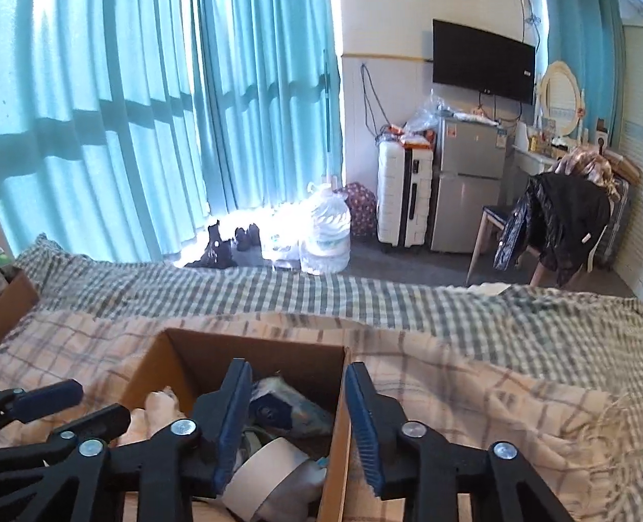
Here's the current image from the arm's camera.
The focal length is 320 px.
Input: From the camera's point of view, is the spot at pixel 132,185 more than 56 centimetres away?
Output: yes
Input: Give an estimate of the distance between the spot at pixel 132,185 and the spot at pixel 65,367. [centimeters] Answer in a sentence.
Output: The spot at pixel 65,367 lies at a distance from the spot at pixel 132,185 of about 117.9 centimetres.
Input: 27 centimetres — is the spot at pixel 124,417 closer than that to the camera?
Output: yes
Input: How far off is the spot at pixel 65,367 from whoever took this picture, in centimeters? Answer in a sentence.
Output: Looking through the camera, the spot at pixel 65,367 is about 32.6 centimetres away.
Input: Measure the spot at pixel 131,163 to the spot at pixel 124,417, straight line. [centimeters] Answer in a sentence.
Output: The direct distance between the spot at pixel 131,163 and the spot at pixel 124,417 works out to 144.2 centimetres.
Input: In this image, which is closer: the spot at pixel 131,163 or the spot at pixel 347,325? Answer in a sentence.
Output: When the spot at pixel 131,163 and the spot at pixel 347,325 are compared by distance to the camera, the closer is the spot at pixel 347,325.
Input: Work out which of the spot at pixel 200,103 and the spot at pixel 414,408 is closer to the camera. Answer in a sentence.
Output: Between the spot at pixel 414,408 and the spot at pixel 200,103, the nearer to the camera turns out to be the spot at pixel 414,408.
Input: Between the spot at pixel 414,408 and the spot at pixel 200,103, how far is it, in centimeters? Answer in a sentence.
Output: The spot at pixel 200,103 and the spot at pixel 414,408 are 212.4 centimetres apart.
